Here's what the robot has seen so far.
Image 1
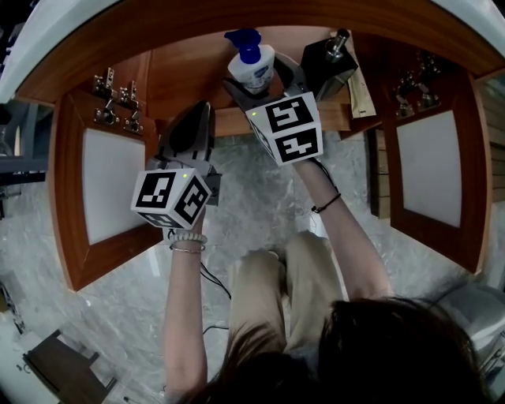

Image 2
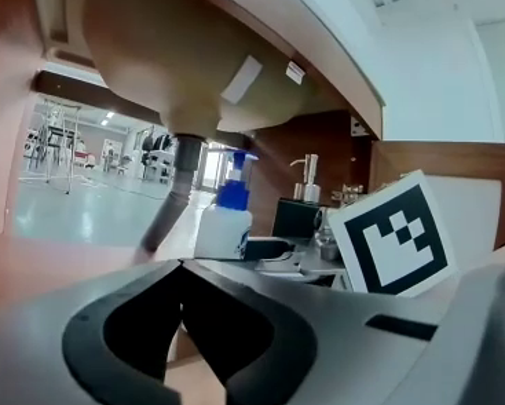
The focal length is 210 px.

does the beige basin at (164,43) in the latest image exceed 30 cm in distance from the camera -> No
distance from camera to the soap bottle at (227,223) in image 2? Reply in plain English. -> The soap bottle at (227,223) in image 2 lies at roughly 18.0 cm from the camera.
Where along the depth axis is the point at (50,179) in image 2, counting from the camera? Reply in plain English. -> The point at (50,179) in image 2 sits 120.9 cm from the camera.
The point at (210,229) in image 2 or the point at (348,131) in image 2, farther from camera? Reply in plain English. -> Between the point at (348,131) in image 2 and the point at (210,229) in image 2, the one that lies farther from the camera is the point at (348,131) in image 2.
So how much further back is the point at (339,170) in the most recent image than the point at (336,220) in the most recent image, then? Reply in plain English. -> The distance from the camera to the point at (339,170) in the most recent image exceeds that to the point at (336,220) in the most recent image by 30.5 cm.
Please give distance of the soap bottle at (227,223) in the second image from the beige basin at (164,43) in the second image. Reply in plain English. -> distance from the soap bottle at (227,223) in the second image to the beige basin at (164,43) in the second image is roughly 18.7 cm
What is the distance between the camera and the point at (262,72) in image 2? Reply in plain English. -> Measured from the camera, the point at (262,72) in image 2 is 23.3 cm away.
